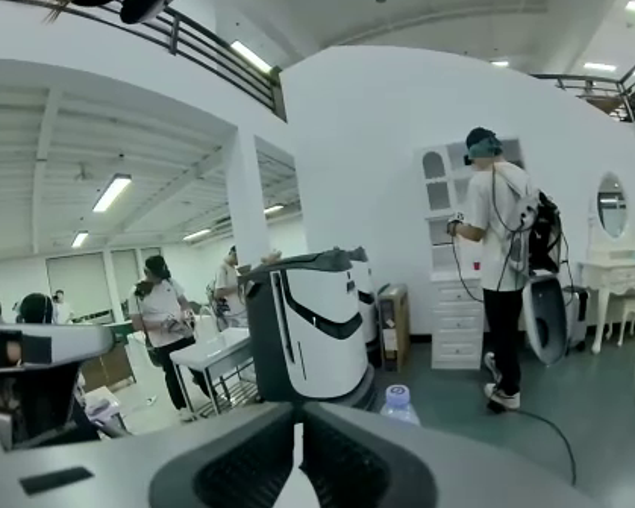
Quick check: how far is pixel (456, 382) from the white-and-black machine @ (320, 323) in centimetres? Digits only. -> 116
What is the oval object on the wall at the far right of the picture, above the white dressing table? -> A mirror
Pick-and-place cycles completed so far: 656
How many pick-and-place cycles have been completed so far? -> 656 cycles
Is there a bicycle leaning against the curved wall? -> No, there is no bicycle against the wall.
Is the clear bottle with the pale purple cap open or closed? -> It is closed, with its cap on.
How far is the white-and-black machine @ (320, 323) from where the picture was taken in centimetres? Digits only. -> 117
